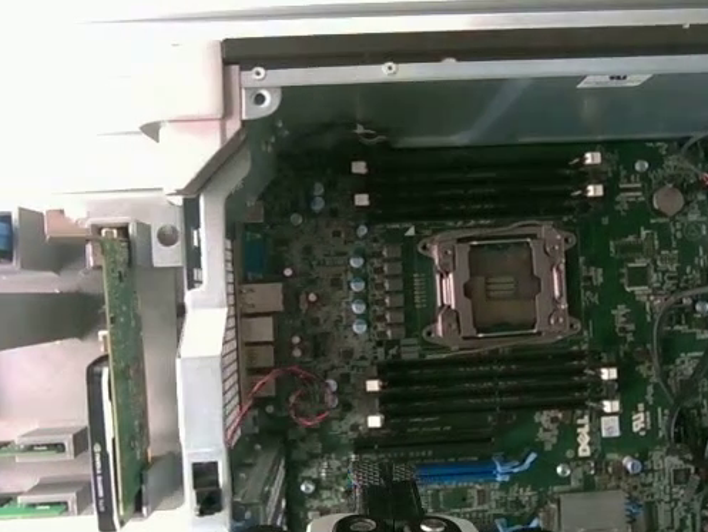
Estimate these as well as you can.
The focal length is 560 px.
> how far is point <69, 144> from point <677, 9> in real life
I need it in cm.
43.1 cm
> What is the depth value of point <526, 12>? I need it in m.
0.389 m
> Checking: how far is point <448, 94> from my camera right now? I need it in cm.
26.7 cm
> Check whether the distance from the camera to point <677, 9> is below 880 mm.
yes
